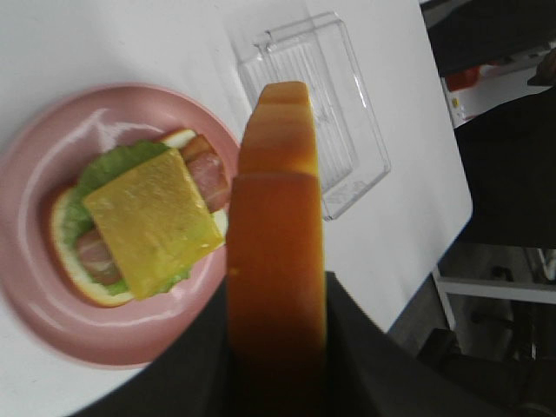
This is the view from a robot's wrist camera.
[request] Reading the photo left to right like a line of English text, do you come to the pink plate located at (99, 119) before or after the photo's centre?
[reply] before
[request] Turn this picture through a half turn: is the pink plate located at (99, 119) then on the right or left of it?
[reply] right
